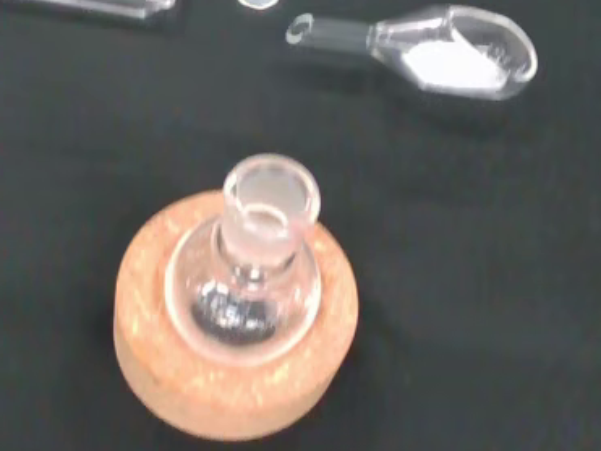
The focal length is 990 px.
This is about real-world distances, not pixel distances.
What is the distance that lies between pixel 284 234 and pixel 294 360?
5.2 cm

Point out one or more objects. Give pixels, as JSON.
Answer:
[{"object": "small glass scoop", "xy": [430, 51]}]

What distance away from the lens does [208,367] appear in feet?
0.99

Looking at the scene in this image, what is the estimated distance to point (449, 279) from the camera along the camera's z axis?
1.211 ft

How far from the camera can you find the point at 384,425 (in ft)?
1.10

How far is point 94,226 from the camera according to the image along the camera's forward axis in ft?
1.16

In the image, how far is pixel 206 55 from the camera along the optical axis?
401 mm

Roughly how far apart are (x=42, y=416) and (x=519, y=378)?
0.16 m

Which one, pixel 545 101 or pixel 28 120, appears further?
pixel 545 101

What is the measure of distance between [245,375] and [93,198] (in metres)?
0.10

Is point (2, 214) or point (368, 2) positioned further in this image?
point (368, 2)

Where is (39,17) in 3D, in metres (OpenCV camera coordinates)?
(-0.104, -0.083, 0.395)

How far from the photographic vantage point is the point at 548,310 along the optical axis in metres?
0.37

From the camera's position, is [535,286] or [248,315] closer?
[248,315]

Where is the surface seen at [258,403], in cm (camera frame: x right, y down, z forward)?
(-1.3, 5.4, 30.1)

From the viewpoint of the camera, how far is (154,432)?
320 mm

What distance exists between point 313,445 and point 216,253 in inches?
3.09

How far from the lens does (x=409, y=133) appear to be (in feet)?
1.31
